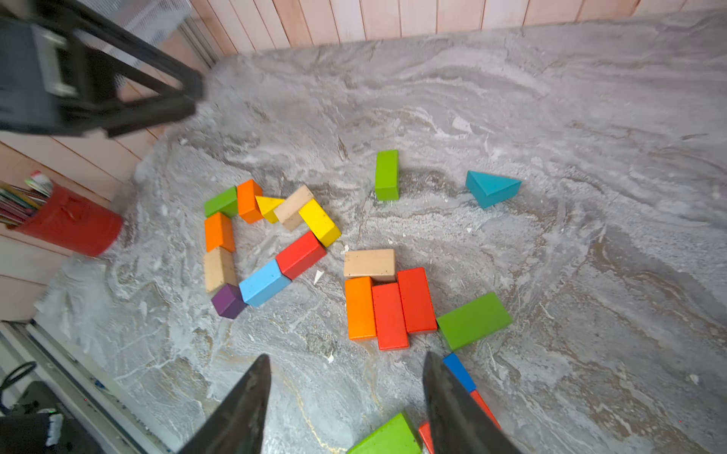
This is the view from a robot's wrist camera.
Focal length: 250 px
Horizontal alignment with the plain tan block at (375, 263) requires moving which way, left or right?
Right
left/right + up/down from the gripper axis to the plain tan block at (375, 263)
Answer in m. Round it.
Right 0.03 meters, down 0.08 meters
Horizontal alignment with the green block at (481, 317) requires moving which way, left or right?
Right
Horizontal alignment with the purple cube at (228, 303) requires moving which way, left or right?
Left
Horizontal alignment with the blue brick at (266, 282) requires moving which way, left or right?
Left
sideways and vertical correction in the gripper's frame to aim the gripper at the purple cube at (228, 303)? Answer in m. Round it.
Left 0.16 meters, down 0.14 meters
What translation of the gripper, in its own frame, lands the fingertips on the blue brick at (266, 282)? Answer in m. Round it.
Left 0.11 meters, down 0.12 meters, forward 0.20 meters
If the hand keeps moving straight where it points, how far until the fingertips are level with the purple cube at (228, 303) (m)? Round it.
0.19 meters
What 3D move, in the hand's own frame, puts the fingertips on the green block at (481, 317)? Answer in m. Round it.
Right 0.12 meters, down 0.09 meters, forward 0.12 meters
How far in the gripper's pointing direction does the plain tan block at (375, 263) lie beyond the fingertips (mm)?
181 millimeters
